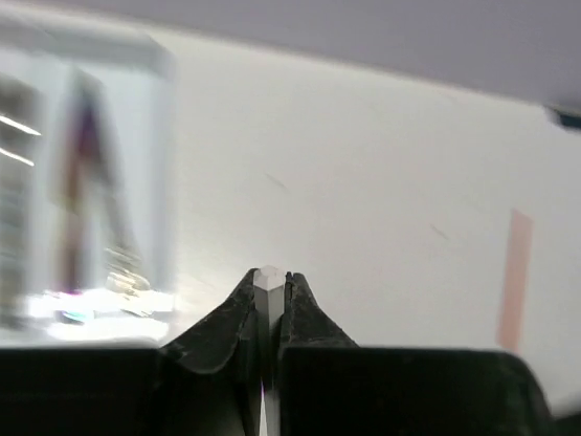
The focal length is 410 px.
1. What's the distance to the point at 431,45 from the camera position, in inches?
20.4 in
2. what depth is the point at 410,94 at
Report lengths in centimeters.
54.2 cm
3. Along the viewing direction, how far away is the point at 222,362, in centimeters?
6.8 cm
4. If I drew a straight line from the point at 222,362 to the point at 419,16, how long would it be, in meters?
0.500 m
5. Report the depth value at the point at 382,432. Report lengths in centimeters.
3.0 cm
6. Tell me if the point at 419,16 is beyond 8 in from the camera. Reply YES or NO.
YES
